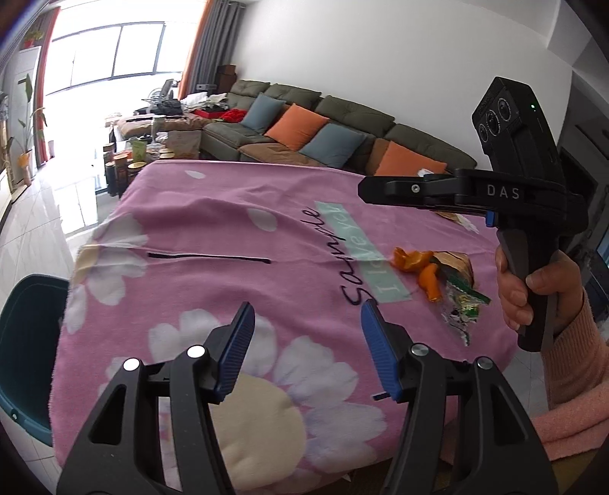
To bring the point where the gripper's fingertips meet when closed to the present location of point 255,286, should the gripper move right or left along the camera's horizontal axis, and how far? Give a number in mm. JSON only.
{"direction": "left", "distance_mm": 40}

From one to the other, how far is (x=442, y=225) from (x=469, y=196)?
1.198 ft

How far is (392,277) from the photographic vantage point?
0.822 feet

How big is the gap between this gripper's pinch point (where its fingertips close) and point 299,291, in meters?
0.057

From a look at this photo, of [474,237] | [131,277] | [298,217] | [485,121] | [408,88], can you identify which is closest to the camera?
[131,277]

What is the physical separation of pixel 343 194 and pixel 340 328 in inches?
9.98

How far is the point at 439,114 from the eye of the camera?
134.0 centimetres

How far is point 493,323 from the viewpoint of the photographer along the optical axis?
0.229 metres

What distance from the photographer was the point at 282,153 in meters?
1.548

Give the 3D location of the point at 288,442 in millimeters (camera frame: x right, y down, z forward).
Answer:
(-11, 109, 94)

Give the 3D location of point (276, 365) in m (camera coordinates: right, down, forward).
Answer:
(-0.020, 0.076, 0.133)

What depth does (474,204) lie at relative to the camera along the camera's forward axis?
0.119 meters

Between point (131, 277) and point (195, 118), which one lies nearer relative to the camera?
point (131, 277)

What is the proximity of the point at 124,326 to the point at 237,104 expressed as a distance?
276.8 centimetres

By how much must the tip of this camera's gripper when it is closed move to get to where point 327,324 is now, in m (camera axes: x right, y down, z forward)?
(0.015, 0.026, 0.039)

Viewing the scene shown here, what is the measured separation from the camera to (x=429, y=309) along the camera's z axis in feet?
0.731

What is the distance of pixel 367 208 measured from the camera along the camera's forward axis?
369mm

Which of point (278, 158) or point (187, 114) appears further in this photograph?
point (187, 114)

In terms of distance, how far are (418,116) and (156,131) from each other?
1955 millimetres

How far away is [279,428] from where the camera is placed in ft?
0.327

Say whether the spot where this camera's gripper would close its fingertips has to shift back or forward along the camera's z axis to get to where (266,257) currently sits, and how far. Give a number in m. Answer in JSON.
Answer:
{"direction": "forward", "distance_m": 0.077}

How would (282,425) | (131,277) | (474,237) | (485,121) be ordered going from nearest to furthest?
(282,425)
(131,277)
(485,121)
(474,237)

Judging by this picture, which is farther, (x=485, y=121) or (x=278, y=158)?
(x=278, y=158)

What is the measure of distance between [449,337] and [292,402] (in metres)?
0.173

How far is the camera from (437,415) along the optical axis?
4.3 cm

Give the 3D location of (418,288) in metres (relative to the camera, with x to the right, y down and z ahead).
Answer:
(0.131, 0.051, 0.252)

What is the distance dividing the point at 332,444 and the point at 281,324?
0.090m
